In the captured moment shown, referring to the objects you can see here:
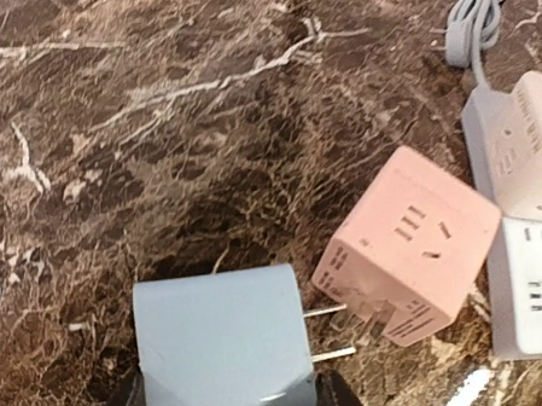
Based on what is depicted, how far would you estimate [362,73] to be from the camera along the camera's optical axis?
28.8cm

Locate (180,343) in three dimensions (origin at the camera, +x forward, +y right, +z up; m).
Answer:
(0.095, -0.021, -0.034)

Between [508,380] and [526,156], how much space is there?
11.7cm

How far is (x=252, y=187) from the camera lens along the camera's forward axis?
0.770ft

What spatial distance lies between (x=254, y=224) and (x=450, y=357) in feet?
0.421

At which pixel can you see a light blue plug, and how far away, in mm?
(226, 347), 96 mm

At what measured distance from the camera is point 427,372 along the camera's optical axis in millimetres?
189

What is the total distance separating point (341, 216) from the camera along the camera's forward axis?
0.753ft

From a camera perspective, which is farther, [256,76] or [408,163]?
[256,76]

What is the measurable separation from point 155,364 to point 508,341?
17.4cm

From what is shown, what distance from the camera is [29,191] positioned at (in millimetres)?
223

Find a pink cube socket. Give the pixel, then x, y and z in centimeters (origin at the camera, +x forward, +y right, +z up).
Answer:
(407, 244), at (15.7, 5.4, -1.7)

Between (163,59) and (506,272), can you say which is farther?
(163,59)

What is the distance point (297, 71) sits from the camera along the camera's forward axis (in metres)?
0.285

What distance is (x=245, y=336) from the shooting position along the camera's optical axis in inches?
3.84

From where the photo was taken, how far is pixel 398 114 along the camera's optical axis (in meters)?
0.270

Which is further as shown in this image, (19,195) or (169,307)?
(19,195)

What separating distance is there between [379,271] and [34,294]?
17.3 cm

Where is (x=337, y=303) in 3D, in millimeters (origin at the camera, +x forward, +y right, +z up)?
(204, 34, -51)
